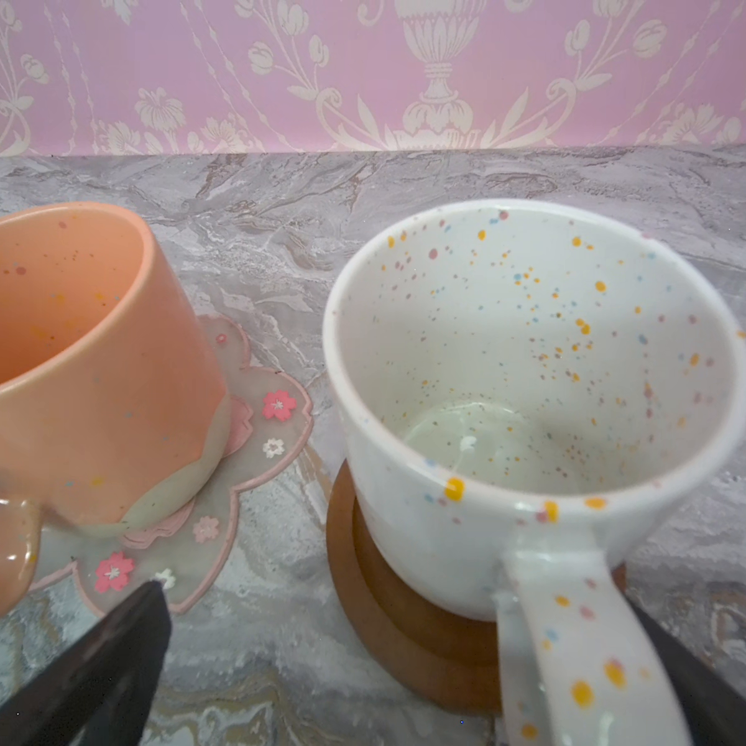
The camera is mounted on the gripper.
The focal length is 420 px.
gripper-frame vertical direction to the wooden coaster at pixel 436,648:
down
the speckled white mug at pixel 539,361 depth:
140 mm
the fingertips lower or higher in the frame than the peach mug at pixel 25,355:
lower
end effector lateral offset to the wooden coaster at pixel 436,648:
22 mm to the right
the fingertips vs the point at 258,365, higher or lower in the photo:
lower
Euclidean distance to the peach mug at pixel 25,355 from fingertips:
171 mm
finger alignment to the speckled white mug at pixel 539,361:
58 mm to the right; 25 mm up
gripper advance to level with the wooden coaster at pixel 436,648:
21 mm
